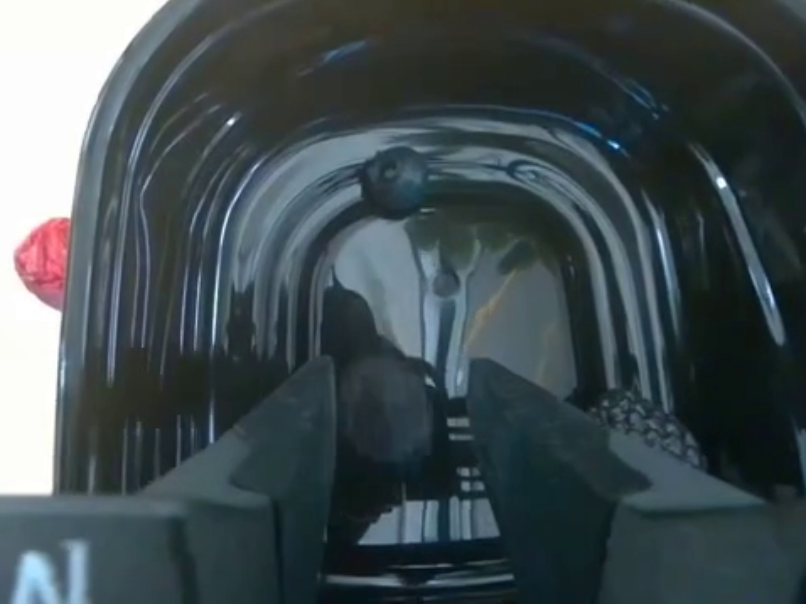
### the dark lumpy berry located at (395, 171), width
0.016 m.

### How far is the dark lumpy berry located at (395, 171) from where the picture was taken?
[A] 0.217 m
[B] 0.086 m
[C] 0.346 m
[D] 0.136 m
D

